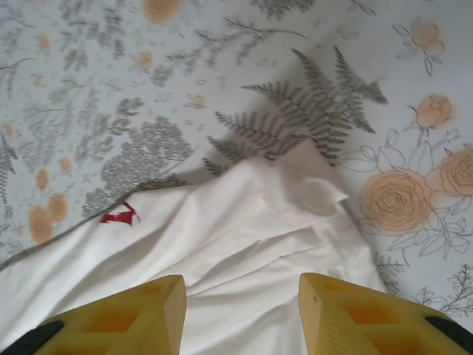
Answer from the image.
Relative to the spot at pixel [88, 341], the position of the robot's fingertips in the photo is higher.
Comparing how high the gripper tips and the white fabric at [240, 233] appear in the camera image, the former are lower.
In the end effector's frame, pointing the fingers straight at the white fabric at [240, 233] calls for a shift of 0.1 centimeters to the right and 5.2 centimeters down.
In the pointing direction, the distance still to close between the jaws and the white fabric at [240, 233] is 10.0 centimeters.
